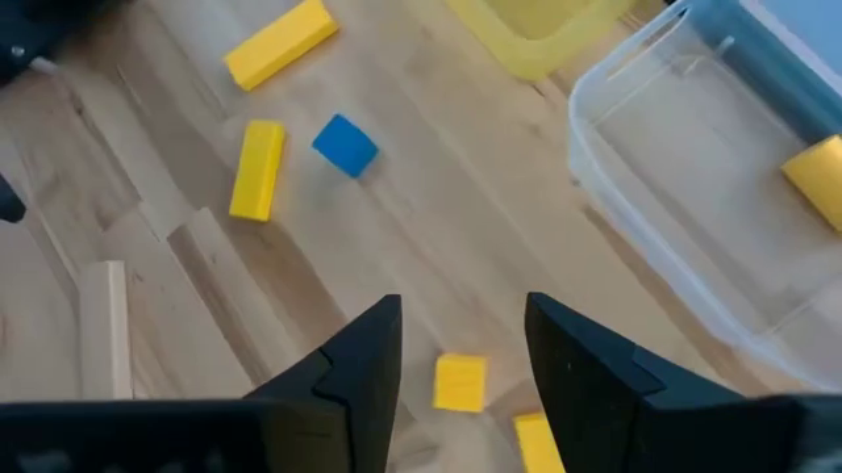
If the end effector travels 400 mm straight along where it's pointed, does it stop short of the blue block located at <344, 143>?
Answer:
nope
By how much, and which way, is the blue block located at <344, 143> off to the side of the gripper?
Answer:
left: 71 mm
